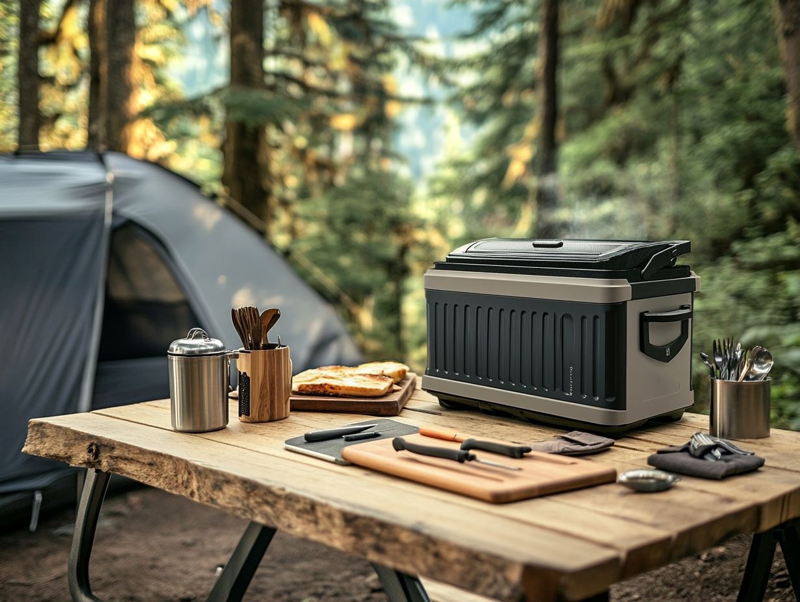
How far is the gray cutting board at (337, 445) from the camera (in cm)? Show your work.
Edge pixels: (300, 454), (417, 427)
Real size across the line of sight ≈ 24.0 cm
Size in the image = sqrt((417 - 300)^2 + (454 - 427)^2) = 120 px
Focal length ≈ 770 px
Depth = focal length * real size / size in the image = 770 * 24.0 / 120 = 154.0 cm
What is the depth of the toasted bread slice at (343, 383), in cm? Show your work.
Edge pixels: (292, 382), (392, 387)
Real size across the line of sight ≈ 25.4 cm
Size in the image = sqrt((392 - 292)^2 + (387 - 382)^2) = 100 px
Depth = focal length * real size / size in the image = 770 * 25.4 / 100 = 195.6 cm
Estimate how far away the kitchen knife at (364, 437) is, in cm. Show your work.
Edge pixels: (342, 438), (381, 433)
Real size across the line of sight ≈ 8.1 cm
Size in the image = sqrt((381 - 342)^2 + (438 - 433)^2) = 39 px
Depth = focal length * real size / size in the image = 770 * 8.1 / 39 = 159.9 cm
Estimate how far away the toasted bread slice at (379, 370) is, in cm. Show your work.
Edge pixels: (358, 365), (403, 378)
Real size across the line of sight ≈ 13.3 cm
Size in the image = sqrt((403 - 358)^2 + (378 - 365)^2) = 47 px
Depth = focal length * real size / size in the image = 770 * 13.3 / 47 = 217.9 cm
